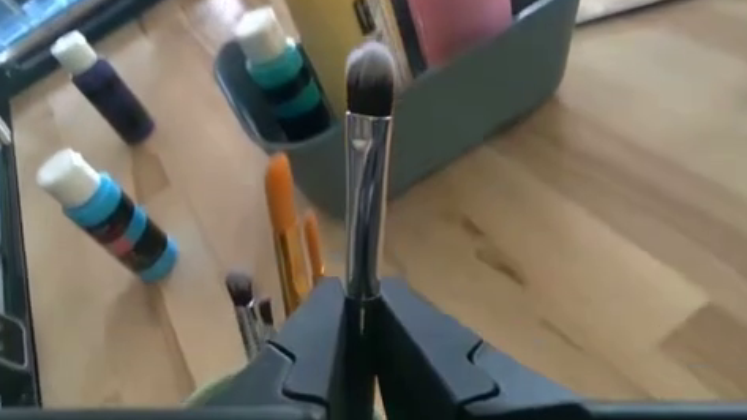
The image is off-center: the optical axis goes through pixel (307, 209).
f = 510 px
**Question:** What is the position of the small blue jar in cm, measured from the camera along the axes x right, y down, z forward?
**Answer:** (-2.2, -8.1, 31.0)

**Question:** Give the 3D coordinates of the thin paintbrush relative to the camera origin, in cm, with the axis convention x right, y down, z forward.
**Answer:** (0.7, -0.5, 8.6)

